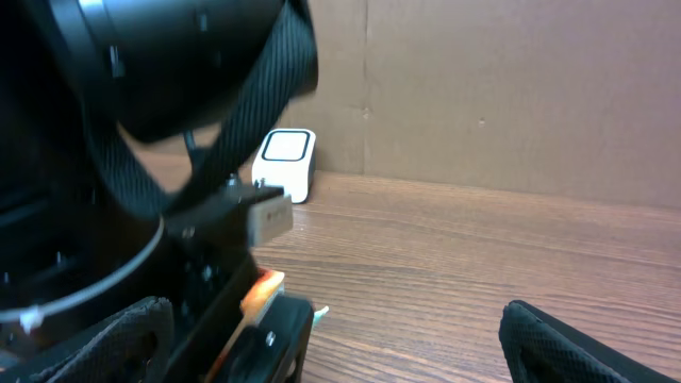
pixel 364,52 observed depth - 22 inches
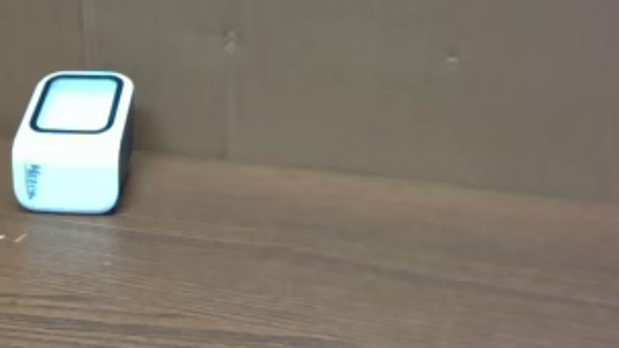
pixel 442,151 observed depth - 25 inches
